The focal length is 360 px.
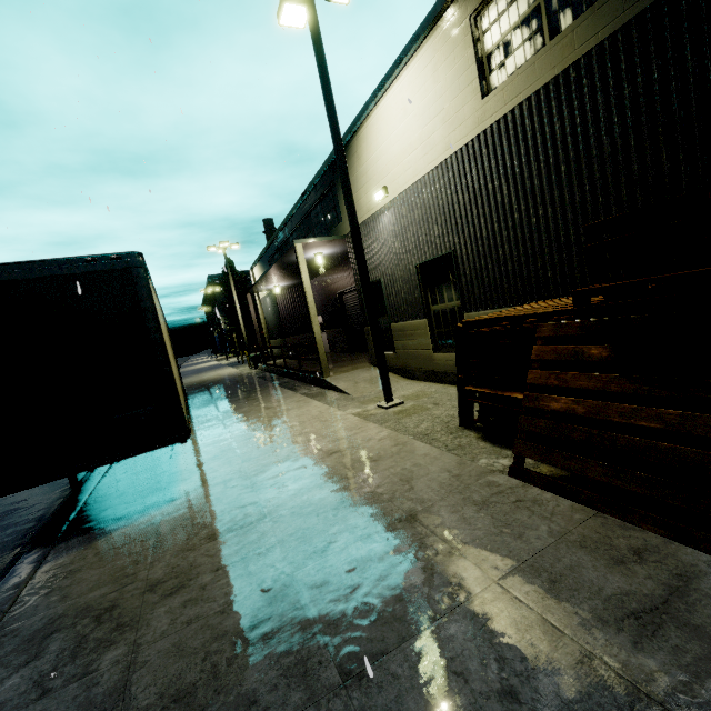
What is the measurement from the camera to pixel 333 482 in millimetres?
4773

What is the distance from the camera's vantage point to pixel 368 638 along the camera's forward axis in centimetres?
237

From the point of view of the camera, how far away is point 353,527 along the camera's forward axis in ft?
12.0

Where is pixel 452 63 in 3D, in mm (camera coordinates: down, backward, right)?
(-5931, -7230, 1977)

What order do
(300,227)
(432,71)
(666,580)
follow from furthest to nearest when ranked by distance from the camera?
(300,227) > (432,71) > (666,580)

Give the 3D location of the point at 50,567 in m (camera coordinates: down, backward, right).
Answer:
(2.46, -4.13, -3.54)

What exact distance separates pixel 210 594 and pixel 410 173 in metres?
9.47

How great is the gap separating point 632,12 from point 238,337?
47.6 meters

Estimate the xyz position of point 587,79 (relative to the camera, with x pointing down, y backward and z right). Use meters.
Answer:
(-4.04, -5.20, 3.39)

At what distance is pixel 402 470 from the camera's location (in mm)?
4711

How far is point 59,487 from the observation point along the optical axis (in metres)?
8.02

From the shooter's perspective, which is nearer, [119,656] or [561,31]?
[119,656]

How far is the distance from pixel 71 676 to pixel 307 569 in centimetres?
177

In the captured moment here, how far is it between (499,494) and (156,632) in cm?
328

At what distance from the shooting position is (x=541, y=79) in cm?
577

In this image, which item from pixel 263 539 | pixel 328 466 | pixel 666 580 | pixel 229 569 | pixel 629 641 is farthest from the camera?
pixel 328 466

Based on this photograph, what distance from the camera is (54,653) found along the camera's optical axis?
2807 mm

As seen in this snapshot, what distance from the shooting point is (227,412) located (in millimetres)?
11195

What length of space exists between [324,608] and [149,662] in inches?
50.4

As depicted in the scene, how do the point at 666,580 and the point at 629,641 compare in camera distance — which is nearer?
the point at 629,641

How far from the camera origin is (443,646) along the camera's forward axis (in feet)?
7.26

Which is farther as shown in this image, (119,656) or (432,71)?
(432,71)

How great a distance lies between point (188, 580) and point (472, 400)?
4441mm
